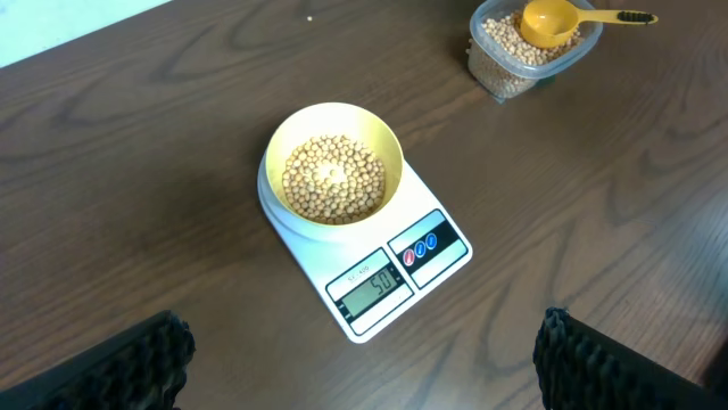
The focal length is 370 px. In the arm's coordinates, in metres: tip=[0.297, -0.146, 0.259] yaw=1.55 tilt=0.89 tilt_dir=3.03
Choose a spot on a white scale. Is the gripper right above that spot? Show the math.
White scale: at (372, 272)
Where the gripper would land: (333, 363)
Gap right in the image ≈ 0.033 m
Gap up in the image ≈ 0.079 m
Image right, in the arm's axes = (cos(yaw), sin(yaw)) = (cos(1.55), sin(1.55)) = (0.021, 1.000)
Image up, in the arm's axes = (-sin(yaw), cos(yaw)) = (-1.000, 0.021)
Move = gap right · image right + gap up · image up = 0.033 · (0.021, 1.000) + 0.079 · (-1.000, 0.021) = (-0.078, 0.035) m
New position = tip + move = (0.297, -0.146) + (-0.078, 0.035) = (0.219, -0.111) m
Distance to move = √((-0.078)² + 0.035²) = 0.085 m
Lined up (within 0.02 m)? 0.085 ≥ 0.02, so no
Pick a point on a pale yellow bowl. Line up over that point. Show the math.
Pale yellow bowl: at (330, 119)
Where the gripper would land: (333, 363)
Gap right in the image ≈ -0.014 m
Gap up in the image ≈ 0.212 m
Image right, in the arm's axes = (cos(yaw), sin(yaw)) = (cos(1.55), sin(1.55)) = (0.021, 1.000)
Image up, in the arm's axes = (-sin(yaw), cos(yaw)) = (-1.000, 0.021)
Move = gap right · image right + gap up · image up = -0.014 · (0.021, 1.000) + 0.212 · (-1.000, 0.021) = (-0.212, -0.010) m
New position = tip + move = (0.297, -0.146) + (-0.212, -0.010) = (0.085, -0.156) m
Distance to move = √((-0.212)² + (-0.010)²) = 0.212 m
Lined up before moving (within 0.02 m)? 0.212 ≥ 0.02, so no
